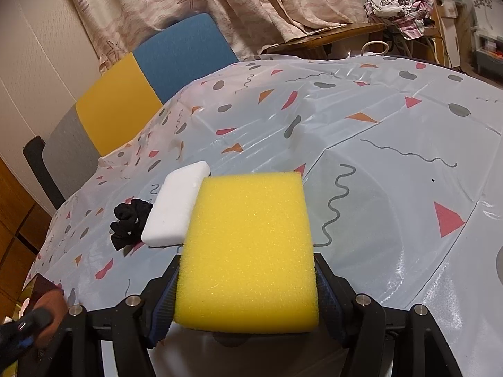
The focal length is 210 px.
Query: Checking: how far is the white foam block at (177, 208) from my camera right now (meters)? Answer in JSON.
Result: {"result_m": 0.194}
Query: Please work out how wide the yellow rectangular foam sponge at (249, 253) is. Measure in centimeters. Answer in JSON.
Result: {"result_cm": 7.0}
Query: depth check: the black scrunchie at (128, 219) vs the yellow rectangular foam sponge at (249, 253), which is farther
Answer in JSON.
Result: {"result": "black scrunchie"}
